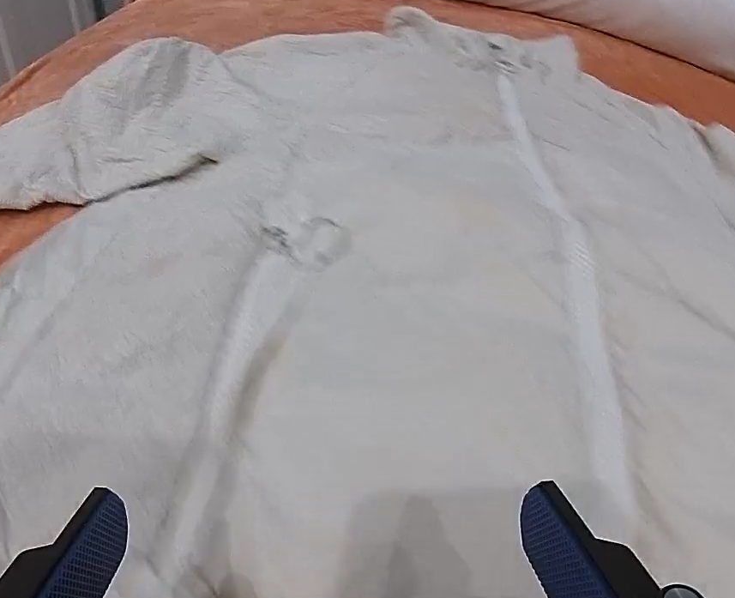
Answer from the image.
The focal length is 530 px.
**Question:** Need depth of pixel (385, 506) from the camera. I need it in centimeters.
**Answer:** Approx. 15.1 centimeters

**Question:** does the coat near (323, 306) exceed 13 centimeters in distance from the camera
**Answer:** Yes

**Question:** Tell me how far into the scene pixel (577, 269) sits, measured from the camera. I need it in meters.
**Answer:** Approx. 0.238 meters

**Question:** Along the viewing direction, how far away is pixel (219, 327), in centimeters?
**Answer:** Approx. 21.2 centimeters

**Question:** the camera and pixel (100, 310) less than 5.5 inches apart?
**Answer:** No

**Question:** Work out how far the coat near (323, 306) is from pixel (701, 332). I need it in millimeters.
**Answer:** Approx. 174 millimeters

